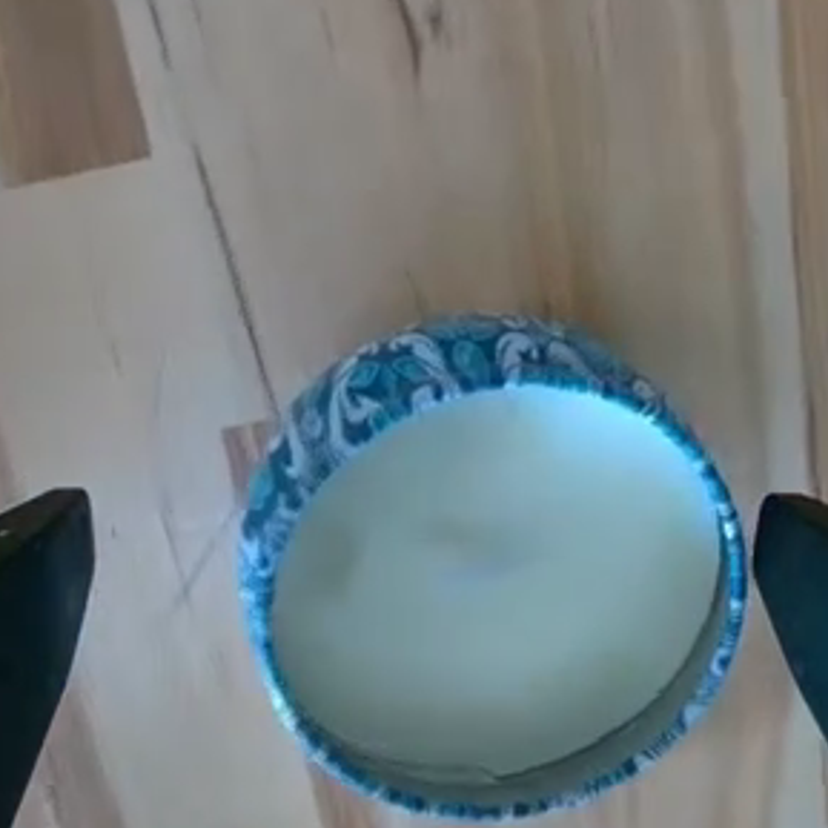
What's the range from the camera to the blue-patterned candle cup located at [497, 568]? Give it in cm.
Around 11.2 centimetres.
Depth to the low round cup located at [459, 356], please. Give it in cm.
About 10.4 centimetres from the camera.
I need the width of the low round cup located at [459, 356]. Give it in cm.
I'd say 5.6 centimetres.
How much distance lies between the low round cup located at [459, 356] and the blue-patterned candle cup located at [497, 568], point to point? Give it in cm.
About 2.7 centimetres apart.
